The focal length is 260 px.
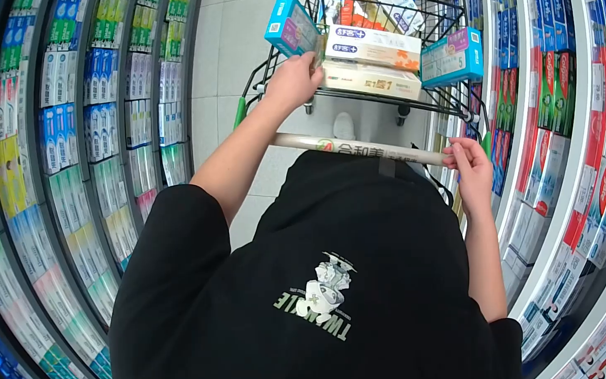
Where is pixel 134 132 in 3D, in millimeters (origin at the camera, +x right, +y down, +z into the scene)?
(-867, -268, 1067)

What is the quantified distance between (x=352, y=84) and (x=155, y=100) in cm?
118.4

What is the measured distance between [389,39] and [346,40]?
0.358 feet

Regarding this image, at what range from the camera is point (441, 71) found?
50.7 centimetres

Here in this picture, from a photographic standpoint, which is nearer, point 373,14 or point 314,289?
point 314,289

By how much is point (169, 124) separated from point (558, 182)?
5.542 ft

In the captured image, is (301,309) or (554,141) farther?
(554,141)

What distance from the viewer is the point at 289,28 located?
459 mm

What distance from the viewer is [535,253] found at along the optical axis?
1.417 feet

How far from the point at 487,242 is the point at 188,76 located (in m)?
1.646

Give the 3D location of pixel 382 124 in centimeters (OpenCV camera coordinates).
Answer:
(41.9, -34.6, 129.1)

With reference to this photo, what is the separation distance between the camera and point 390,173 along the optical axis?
0.355 m

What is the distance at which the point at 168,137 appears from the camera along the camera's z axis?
131.1 centimetres

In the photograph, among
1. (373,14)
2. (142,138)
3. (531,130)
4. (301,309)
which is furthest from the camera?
(142,138)

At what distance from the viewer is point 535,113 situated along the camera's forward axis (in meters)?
0.426

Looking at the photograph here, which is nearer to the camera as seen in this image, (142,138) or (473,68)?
(473,68)

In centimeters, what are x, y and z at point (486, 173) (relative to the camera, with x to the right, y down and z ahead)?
(29.8, -2.3, 34.0)

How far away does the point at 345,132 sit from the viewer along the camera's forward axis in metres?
1.313

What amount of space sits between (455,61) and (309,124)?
99.0 centimetres

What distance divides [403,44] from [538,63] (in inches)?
14.95

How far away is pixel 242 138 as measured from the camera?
15.13 inches

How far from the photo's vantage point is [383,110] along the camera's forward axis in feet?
4.109

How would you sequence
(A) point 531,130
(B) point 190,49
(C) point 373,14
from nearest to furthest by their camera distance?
(A) point 531,130, (C) point 373,14, (B) point 190,49
